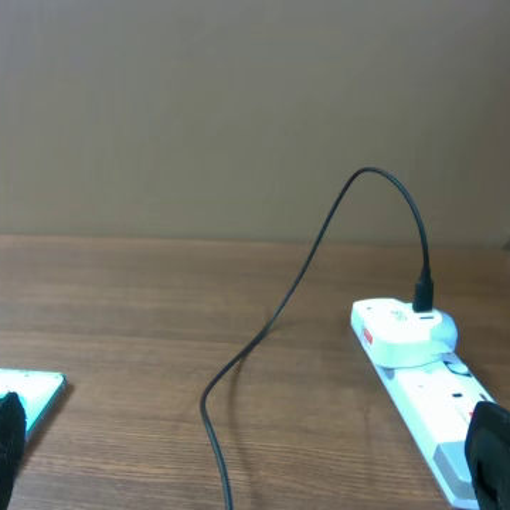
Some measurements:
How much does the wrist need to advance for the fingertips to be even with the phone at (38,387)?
21.2 cm
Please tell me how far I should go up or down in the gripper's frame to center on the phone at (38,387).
down 17.5 cm
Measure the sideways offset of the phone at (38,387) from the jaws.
left 16.5 cm
